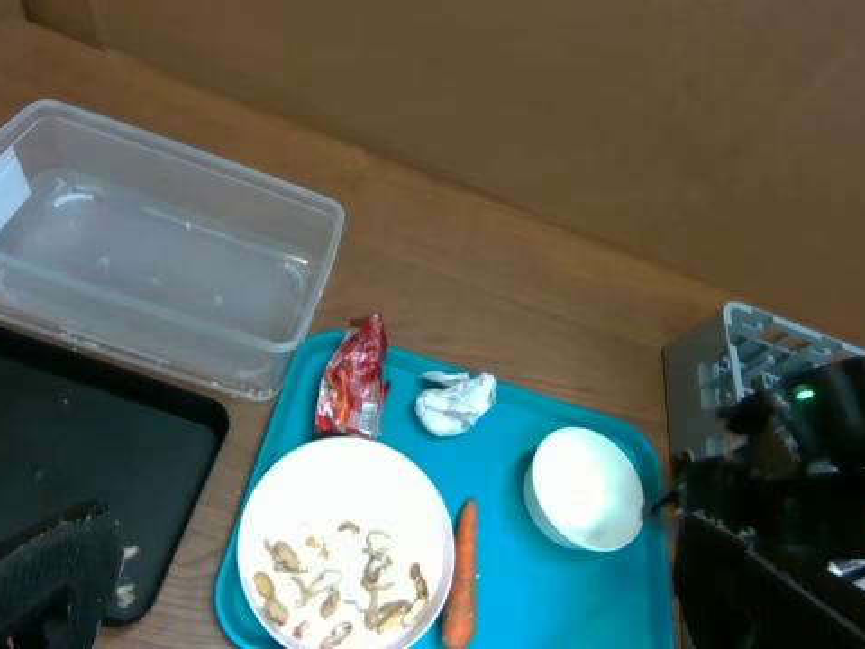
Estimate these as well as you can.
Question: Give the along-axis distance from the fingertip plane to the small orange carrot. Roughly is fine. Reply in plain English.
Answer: That'd be 265 mm.

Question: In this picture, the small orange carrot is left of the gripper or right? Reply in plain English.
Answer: Right, that's it.

